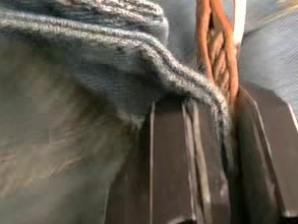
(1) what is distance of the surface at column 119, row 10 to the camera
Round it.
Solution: 9 cm
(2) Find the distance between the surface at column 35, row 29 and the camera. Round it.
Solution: 8 cm
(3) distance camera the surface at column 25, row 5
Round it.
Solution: 9 cm
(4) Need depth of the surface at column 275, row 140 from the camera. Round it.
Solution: 7 cm
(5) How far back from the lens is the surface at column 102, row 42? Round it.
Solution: 8 cm
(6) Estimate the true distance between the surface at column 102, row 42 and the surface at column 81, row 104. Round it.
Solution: 3 cm
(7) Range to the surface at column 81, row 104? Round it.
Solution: 11 cm
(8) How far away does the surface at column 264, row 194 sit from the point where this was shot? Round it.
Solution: 6 cm
